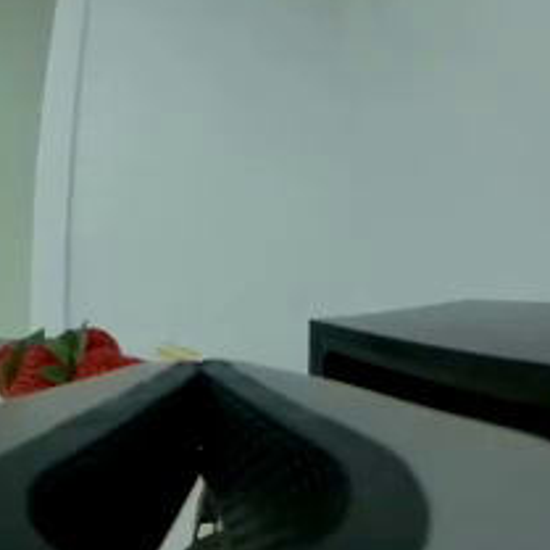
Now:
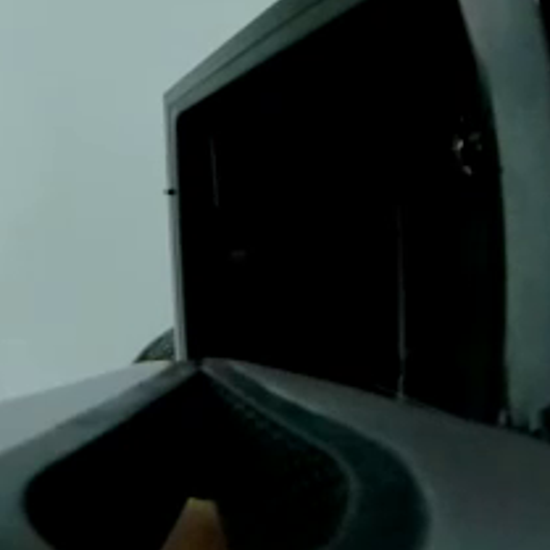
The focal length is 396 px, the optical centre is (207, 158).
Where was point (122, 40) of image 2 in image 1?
[220, 164]
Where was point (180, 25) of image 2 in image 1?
[273, 149]
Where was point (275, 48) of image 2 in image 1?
[451, 374]
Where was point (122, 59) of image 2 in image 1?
[220, 183]
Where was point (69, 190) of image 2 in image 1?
[169, 307]
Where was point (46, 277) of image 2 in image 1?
hidden
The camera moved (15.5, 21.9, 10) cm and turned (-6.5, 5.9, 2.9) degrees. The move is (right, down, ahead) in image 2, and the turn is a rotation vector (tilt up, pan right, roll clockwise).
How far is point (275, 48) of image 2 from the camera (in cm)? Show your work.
Match in image 1: (451, 374)
Lens distortion: too large to triangulate
Estimated depth: about 24.5 cm
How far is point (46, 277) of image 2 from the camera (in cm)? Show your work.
Match in image 1: hidden, so can't triangulate
Estimated depth: about 95.1 cm
